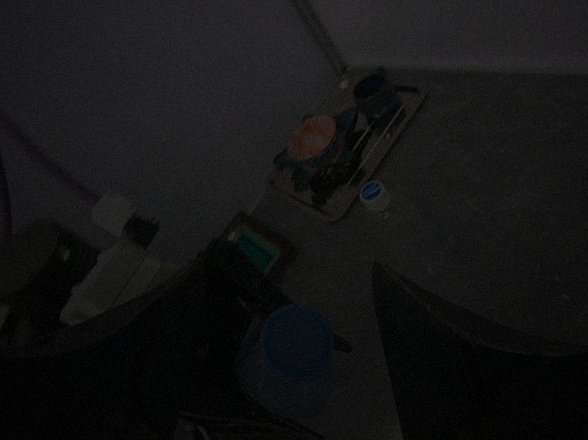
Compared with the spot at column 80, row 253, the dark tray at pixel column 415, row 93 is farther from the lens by 0.499m.
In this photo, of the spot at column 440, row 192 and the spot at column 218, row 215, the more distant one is the spot at column 218, row 215.
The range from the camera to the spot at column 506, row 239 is 0.508m.
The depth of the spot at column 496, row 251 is 0.507m.
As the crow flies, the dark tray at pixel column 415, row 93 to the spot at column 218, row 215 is 0.518m.
